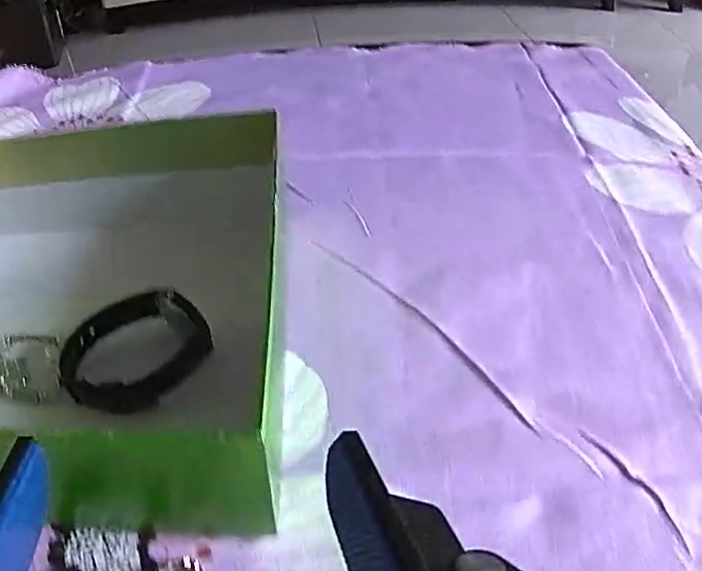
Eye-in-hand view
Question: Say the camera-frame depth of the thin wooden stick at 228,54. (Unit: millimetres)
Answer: not visible

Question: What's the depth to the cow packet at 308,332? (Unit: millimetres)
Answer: not visible

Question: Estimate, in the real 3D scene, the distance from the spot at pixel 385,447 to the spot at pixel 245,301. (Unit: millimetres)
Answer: roughly 109 mm

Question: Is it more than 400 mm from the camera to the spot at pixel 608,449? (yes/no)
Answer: no

